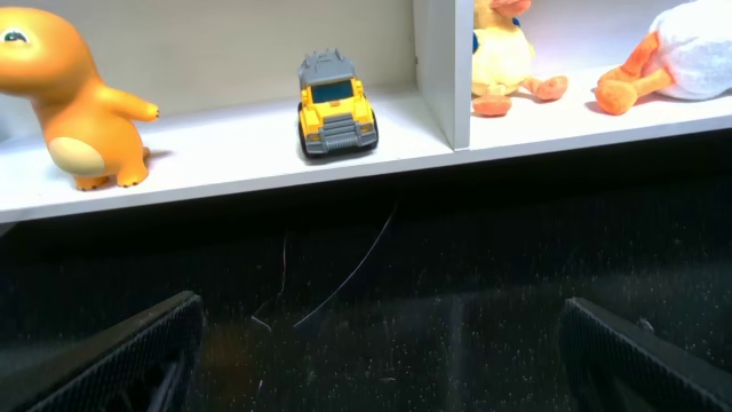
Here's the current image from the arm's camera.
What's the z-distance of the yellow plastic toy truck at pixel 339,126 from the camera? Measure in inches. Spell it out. Eleven inches
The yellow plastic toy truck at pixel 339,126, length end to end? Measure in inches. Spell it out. Three inches
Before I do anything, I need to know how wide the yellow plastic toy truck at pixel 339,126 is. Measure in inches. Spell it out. Two inches
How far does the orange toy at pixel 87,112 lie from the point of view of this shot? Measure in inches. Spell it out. Eleven inches
